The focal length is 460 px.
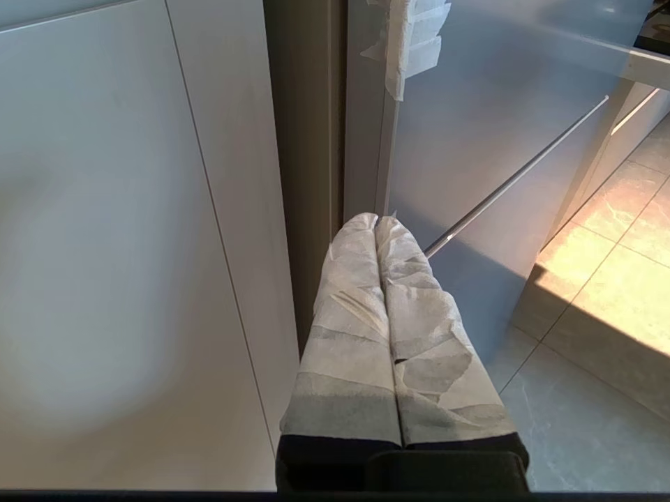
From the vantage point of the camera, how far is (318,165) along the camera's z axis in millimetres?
386

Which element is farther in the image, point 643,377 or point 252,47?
point 643,377

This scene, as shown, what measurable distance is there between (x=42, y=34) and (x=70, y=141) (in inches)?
1.99

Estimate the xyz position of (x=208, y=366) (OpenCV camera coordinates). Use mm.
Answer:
(-115, 105, 413)

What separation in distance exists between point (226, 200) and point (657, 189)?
6.785 feet

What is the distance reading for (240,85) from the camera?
0.294 m

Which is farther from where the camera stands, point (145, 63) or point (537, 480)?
point (537, 480)

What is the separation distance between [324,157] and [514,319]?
3.942 ft

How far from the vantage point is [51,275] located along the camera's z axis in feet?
0.846

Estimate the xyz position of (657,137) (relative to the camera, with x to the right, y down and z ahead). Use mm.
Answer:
(1520, -533, 2125)

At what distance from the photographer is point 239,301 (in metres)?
0.405

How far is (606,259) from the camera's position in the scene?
5.168 ft

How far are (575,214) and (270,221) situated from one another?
168.3 centimetres

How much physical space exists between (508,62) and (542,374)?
1096mm

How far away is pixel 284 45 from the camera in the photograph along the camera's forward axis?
1.088 feet

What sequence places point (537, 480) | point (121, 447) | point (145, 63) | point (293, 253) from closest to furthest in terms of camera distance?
1. point (145, 63)
2. point (121, 447)
3. point (293, 253)
4. point (537, 480)

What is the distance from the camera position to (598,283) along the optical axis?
1.496 m

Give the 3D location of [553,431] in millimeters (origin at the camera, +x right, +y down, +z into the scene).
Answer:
(561, 462, 1149)

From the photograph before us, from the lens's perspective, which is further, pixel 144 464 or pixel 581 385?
pixel 581 385

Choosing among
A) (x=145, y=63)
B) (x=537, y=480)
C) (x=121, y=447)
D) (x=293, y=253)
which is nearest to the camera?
(x=145, y=63)

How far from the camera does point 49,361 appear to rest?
282 millimetres

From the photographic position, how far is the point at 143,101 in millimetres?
251

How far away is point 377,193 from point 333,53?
0.345ft
